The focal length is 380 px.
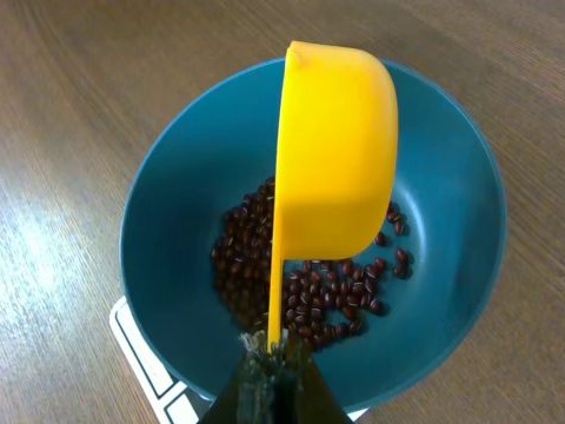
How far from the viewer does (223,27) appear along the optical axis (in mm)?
372

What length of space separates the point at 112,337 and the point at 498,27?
0.379 meters

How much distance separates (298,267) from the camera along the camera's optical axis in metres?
0.227

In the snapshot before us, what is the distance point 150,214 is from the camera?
0.197 m

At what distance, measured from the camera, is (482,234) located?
0.155 m

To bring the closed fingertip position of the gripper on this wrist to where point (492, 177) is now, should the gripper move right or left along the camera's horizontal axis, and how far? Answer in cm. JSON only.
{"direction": "right", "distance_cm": 8.3}

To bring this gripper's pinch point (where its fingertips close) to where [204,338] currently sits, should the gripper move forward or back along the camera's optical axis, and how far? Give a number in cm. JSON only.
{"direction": "forward", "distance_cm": 9.0}

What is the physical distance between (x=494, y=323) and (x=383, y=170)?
17.3cm

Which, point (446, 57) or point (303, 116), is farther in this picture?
point (446, 57)

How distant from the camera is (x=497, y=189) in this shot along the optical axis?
14.7 centimetres

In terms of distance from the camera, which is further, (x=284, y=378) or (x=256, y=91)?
(x=256, y=91)

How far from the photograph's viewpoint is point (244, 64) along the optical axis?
347 mm

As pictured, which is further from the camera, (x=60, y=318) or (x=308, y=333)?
(x=60, y=318)

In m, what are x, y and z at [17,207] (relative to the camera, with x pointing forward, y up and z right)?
(0.344, 0.004, -0.241)

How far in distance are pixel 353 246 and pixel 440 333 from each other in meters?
0.071

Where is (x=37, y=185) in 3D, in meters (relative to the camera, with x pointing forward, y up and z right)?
(0.348, 0.024, -0.226)

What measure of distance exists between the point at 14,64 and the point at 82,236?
26.0 cm

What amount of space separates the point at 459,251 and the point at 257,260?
0.353 ft

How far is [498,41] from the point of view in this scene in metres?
0.296

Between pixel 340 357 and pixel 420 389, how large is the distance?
6.3cm

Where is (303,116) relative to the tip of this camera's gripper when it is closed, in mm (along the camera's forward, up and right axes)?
(4, 59, 6)

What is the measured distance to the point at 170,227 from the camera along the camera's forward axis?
0.684 ft

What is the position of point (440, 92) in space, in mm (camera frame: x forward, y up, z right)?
(169, 53, 70)

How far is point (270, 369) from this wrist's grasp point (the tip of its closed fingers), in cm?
1.9

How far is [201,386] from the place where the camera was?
146 millimetres

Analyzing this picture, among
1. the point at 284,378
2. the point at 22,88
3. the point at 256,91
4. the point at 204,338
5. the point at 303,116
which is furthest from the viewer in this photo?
the point at 22,88

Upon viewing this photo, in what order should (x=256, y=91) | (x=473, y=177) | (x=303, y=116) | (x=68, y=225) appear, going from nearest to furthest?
1. (x=303, y=116)
2. (x=473, y=177)
3. (x=256, y=91)
4. (x=68, y=225)
